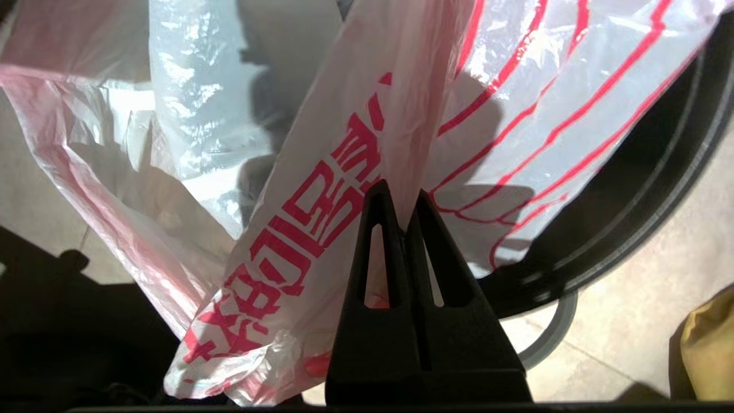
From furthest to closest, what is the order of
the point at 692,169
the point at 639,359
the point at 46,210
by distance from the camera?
the point at 639,359
the point at 46,210
the point at 692,169

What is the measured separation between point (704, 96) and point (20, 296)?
28.96 inches

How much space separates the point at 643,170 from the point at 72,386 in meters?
0.473

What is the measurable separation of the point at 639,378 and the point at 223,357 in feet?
2.143

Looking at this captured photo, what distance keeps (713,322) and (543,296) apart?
479 mm

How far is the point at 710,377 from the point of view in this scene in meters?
0.480

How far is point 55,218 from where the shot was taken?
0.471 m

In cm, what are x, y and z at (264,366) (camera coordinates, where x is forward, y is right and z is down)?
(14.9, -4.1, 6.4)

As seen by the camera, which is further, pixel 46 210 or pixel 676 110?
pixel 46 210

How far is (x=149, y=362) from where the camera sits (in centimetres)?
52.8

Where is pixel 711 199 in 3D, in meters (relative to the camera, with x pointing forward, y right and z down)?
(0.462, 0.435, -0.012)

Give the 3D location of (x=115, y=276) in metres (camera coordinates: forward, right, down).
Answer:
(0.498, -0.339, 0.092)

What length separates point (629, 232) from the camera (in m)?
0.196

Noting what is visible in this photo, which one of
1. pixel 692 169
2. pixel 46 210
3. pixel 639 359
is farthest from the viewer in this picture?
pixel 639 359

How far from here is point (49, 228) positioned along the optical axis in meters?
0.475

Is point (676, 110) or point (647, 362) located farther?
point (647, 362)

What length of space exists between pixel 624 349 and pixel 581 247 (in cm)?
45.0

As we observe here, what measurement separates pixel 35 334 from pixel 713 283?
93.8 centimetres

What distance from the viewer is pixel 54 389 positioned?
1.069ft

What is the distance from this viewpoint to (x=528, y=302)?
0.694ft

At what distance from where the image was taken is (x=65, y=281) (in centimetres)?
49.8

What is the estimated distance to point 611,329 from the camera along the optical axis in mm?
525

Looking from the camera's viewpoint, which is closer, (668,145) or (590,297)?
(668,145)
